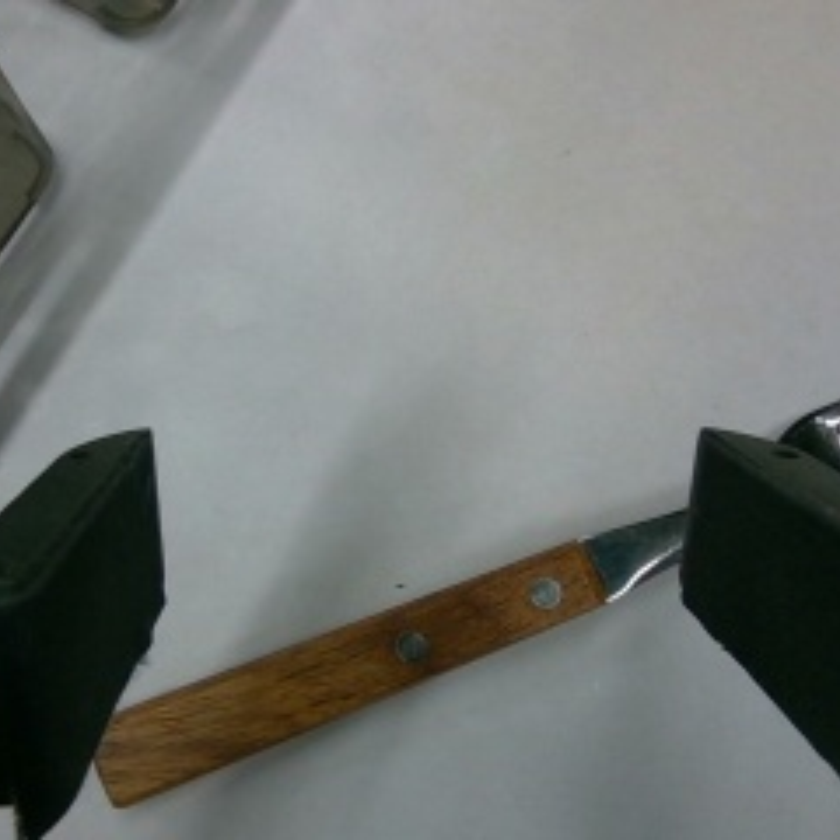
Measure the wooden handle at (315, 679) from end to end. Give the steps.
Actual span ≈ 9.7 cm
Edge pixels: (98, 770), (589, 566)
Apparent span = √((589 − 98)² + (770 − 566)²) = 532 px
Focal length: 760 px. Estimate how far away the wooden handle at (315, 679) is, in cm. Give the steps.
Depth = focal length × actual span / apparent span = 760 × 9.7 / 532 = 13.9 cm
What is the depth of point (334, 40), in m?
0.180
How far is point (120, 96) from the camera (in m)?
0.176
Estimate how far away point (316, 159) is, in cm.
17.3
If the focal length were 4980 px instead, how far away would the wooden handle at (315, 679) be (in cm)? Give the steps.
Depth = focal length × actual span / apparent span = 4980 × 9.7 / 532 = 90.8 cm
